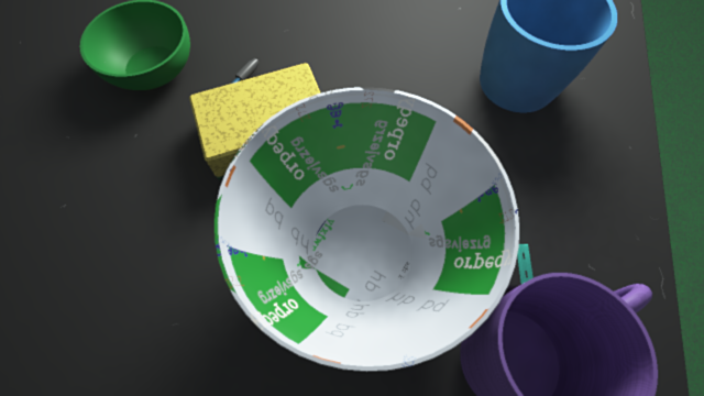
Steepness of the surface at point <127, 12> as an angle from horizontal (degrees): 84 deg
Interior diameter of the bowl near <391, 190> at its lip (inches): 6.8 inches
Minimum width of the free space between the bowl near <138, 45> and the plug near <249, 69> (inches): 1.7 inches
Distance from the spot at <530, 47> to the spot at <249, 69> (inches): 9.6 inches
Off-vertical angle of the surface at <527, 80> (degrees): 5 deg
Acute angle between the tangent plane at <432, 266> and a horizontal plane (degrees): 54 deg
